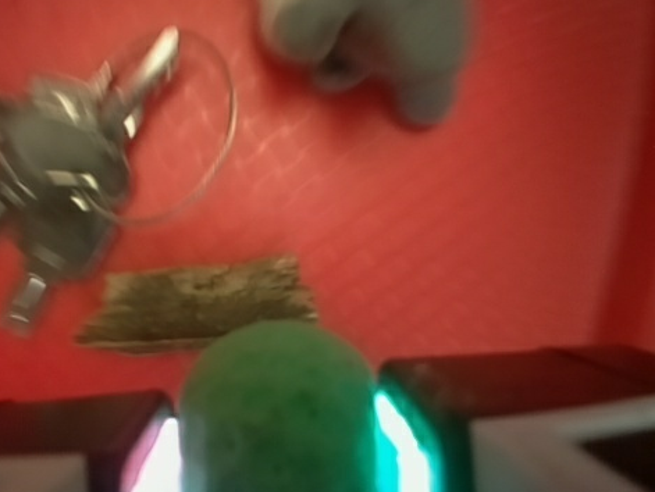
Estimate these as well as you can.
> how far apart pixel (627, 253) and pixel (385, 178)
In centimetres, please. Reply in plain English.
My estimate is 8.6 centimetres.
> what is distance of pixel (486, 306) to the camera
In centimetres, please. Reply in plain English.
Roughly 15.4 centimetres from the viewpoint.
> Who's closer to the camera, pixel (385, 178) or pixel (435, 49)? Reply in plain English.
Pixel (435, 49) is closest.
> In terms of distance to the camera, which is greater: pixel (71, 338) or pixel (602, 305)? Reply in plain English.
Pixel (602, 305) sits farther back.
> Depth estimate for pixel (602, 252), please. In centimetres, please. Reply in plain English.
Roughly 16.0 centimetres.
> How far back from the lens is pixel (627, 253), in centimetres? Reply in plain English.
That's 15.6 centimetres.
